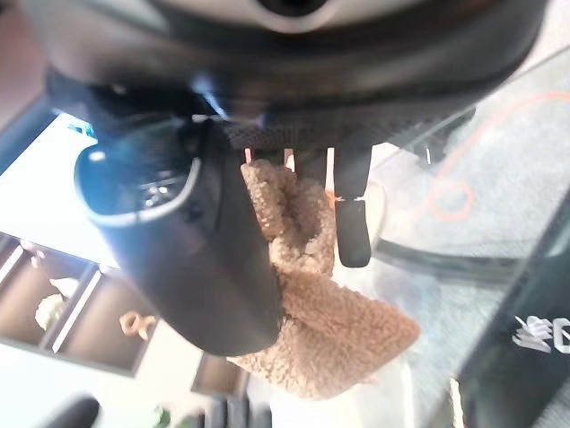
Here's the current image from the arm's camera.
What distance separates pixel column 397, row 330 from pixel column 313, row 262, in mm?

~33 mm.

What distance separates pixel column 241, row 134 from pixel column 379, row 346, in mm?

~74 mm.

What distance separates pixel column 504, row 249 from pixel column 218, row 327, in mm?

~320 mm.

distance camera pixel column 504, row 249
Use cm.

~27.5 cm.

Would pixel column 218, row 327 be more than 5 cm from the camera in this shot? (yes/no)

Yes.

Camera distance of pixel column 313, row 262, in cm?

~9.1 cm.

